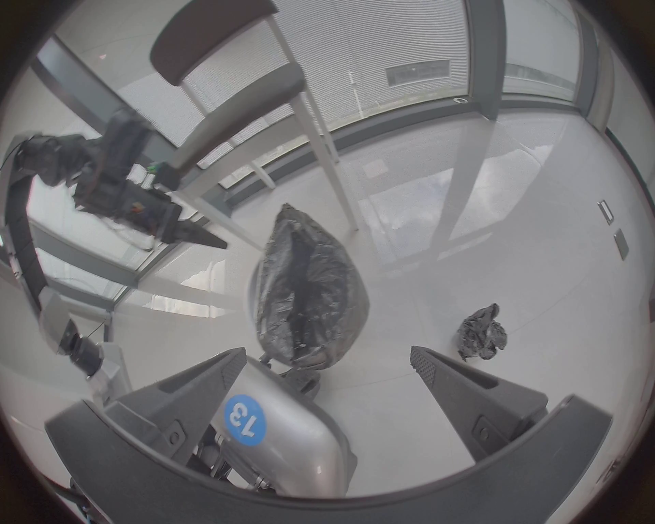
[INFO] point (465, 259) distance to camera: 16.0 in
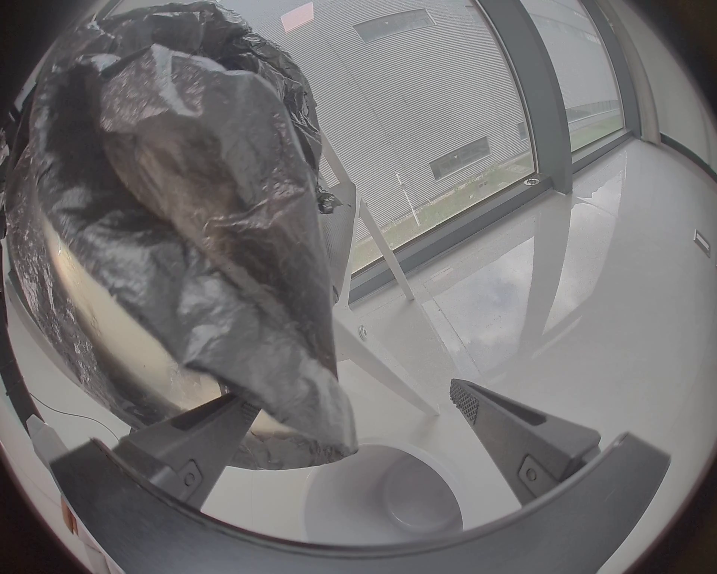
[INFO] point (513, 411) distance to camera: 1.9 in
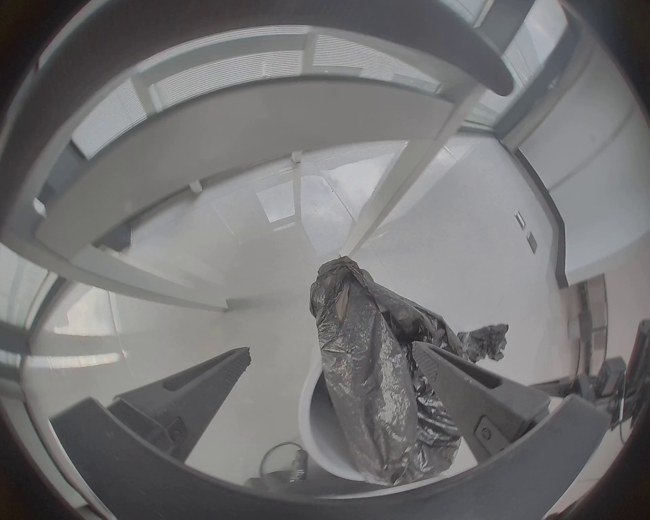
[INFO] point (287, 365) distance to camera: 14.3 in
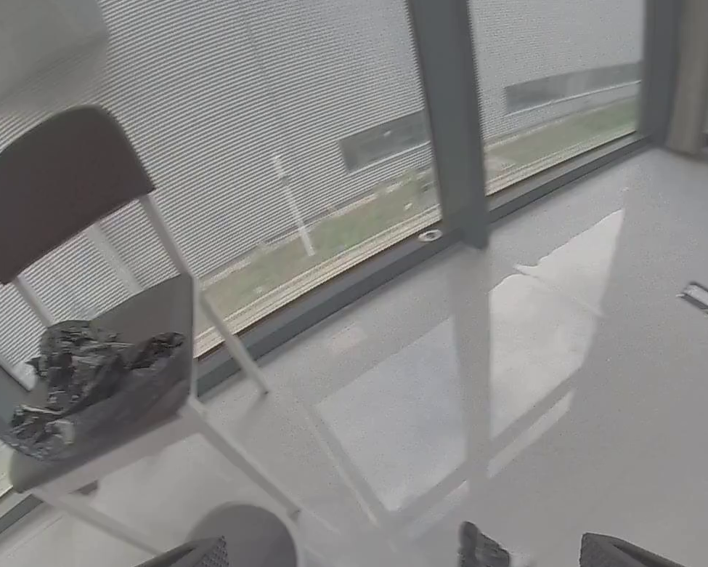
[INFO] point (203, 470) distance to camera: 33.4 in
